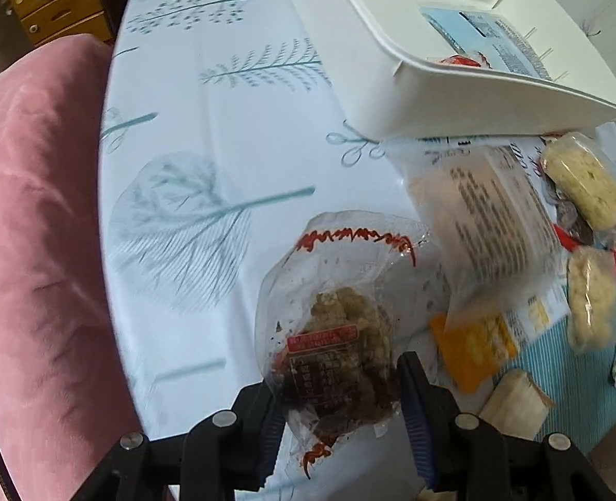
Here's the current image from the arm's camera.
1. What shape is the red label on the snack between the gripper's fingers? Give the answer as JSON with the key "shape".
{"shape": "rectangular"}
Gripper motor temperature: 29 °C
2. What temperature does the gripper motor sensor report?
29 °C
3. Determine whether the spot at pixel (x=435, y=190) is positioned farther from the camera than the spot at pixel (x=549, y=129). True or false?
false
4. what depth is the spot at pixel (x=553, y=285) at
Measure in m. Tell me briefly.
0.179 m, roughly.
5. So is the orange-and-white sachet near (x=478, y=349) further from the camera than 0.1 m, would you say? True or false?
true
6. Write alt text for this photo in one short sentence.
Black gripper fingers reach around a clear-wrapped snack on a pale table with a leaf and tree pattern.
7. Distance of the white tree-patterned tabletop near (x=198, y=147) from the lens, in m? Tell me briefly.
0.190 m or so.
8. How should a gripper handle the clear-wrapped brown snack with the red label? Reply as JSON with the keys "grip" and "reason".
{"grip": "gentle, closing on both sides of the snack", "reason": "it looks crumbly and the thin wrapper could crush or tear"}
